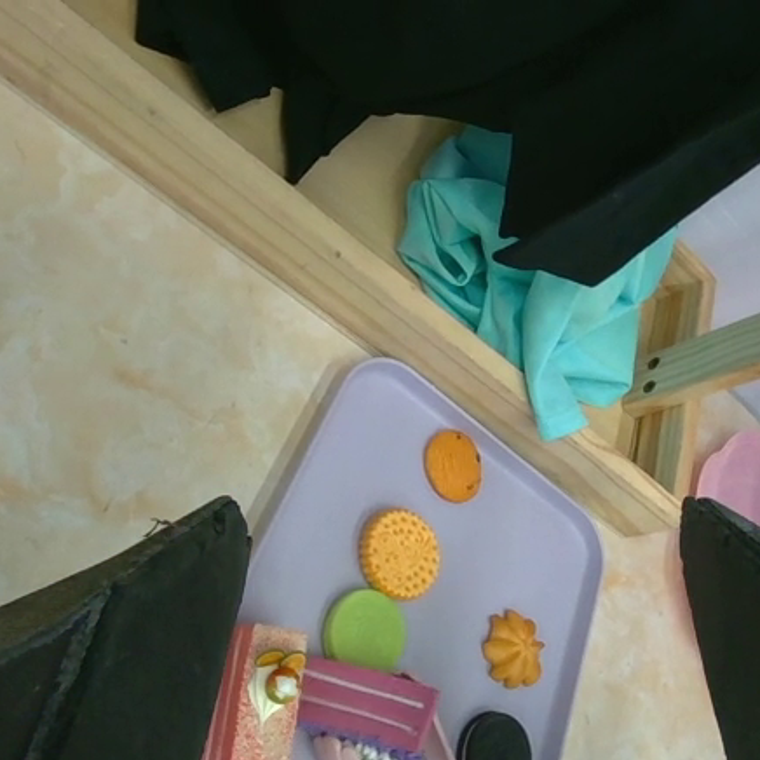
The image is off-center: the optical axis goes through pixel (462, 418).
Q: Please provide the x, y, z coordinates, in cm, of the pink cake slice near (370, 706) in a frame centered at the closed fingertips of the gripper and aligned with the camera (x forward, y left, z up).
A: (19.4, 4.2, -11.2)
